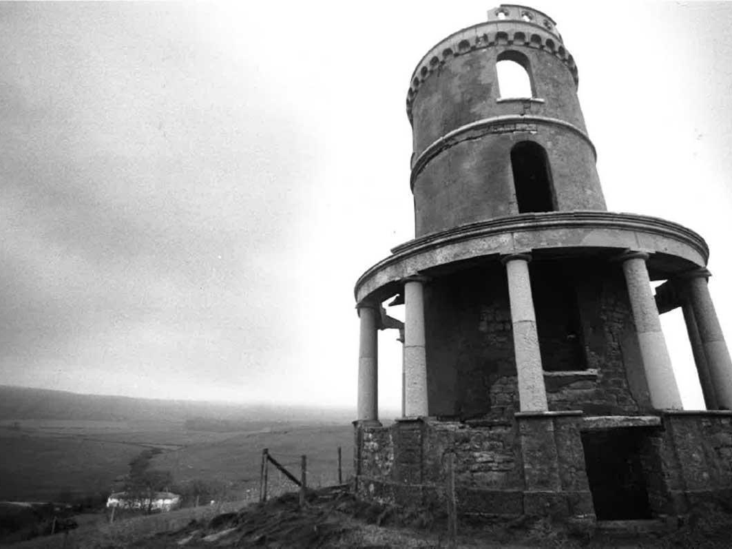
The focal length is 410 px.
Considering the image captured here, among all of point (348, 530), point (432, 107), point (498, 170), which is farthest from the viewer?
point (432, 107)

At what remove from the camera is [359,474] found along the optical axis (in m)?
10.1

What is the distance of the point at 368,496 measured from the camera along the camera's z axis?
30.4 feet

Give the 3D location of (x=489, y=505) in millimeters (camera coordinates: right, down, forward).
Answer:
(2199, 4112, 7201)

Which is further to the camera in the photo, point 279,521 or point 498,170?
point 498,170

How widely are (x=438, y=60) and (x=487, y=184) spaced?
506cm

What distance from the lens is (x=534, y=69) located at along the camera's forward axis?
12531 millimetres

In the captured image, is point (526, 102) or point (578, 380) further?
point (526, 102)

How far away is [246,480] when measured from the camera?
3837 centimetres

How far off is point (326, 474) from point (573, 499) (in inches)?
1341

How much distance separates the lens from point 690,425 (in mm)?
7330

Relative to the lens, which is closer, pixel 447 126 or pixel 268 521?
pixel 268 521

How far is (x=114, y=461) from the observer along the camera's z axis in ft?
178

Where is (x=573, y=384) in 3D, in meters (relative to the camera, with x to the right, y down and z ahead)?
(4.56, 2.41, 8.85)

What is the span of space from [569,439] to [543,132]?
845 cm

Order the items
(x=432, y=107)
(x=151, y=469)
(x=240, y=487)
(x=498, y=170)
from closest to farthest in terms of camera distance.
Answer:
(x=498, y=170), (x=432, y=107), (x=240, y=487), (x=151, y=469)

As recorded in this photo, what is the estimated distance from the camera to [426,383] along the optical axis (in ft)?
31.7

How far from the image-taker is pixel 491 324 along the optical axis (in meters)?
9.84

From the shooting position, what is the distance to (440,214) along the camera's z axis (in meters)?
12.0

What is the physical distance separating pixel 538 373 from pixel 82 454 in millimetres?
67527

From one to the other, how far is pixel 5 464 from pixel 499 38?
197 feet

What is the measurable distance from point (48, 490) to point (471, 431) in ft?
144

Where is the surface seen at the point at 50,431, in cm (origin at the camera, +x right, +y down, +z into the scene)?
(-6042, 3010, 7858)
